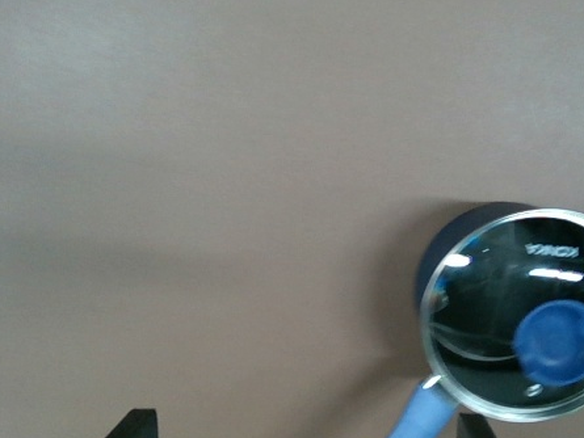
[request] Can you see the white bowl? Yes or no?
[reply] No.
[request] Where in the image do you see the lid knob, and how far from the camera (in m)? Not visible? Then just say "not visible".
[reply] (558, 341), 0.323 m
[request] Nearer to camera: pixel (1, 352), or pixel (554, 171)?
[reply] pixel (554, 171)
